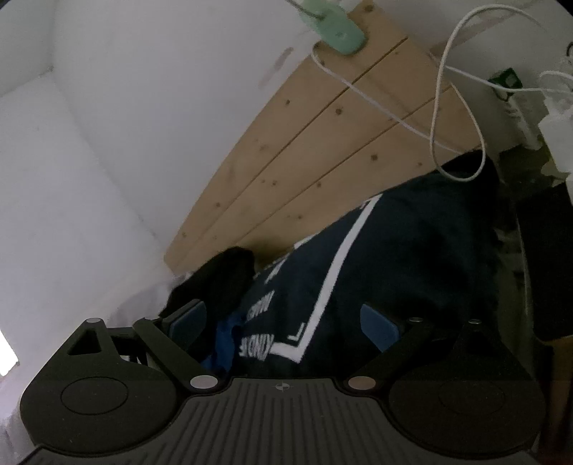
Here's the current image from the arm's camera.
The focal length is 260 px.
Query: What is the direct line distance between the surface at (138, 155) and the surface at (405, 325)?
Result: 117.6cm
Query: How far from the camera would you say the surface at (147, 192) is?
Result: 110.5cm
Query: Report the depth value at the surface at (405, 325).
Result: 8.9cm
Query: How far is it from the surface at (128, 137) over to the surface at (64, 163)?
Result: 66.8cm
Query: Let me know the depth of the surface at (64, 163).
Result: 116.1cm
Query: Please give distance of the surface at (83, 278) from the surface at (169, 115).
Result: 92.5cm
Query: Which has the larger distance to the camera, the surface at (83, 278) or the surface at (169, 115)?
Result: the surface at (83, 278)
